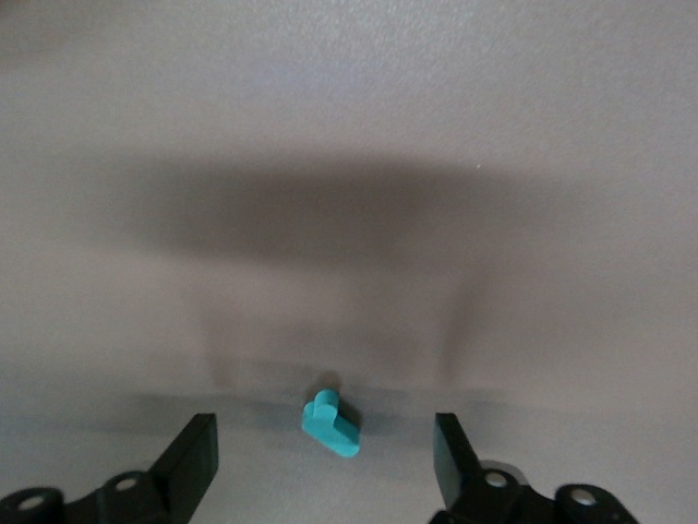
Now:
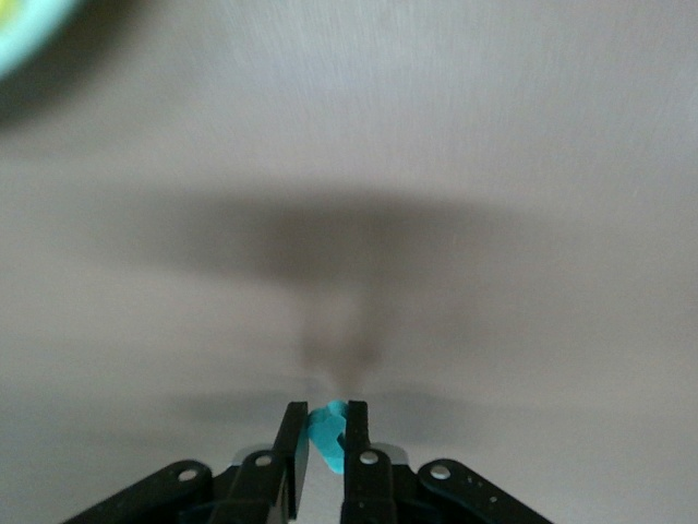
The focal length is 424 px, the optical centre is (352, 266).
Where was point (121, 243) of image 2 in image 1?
[85, 181]
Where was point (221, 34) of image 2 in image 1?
out of view
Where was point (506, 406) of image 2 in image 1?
[536, 368]
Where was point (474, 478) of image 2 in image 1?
on the gripper
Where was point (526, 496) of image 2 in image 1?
[555, 467]
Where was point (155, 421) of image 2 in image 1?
[139, 388]
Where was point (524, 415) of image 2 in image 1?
[555, 378]
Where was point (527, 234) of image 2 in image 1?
[567, 162]
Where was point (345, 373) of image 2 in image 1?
[350, 332]
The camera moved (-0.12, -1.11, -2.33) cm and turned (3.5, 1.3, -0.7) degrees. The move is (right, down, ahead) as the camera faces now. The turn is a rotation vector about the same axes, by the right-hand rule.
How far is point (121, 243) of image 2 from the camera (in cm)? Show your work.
Match in image 1: (85, 181)
Lens distortion: small
Without the rotation = (85, 181) rotated by (-3.5, -1.3, 0.7) degrees = (75, 203)
Shift in x = 75 - 121 = -46 px
Pixels from centre = 75 - 352 = -277 px
Depth = (focal length * move right - pixels from centre * move ahead) / shift = (424 * (-0.12) - (-277) * (-2.33)) / (-46) = (-50.88 - 645.41) / (-46) = -696.29 / (-46) = 15.1 cm
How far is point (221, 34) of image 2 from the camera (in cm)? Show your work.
Match in image 1: out of view, so can't triangulate
Depth: about 13.1 cm
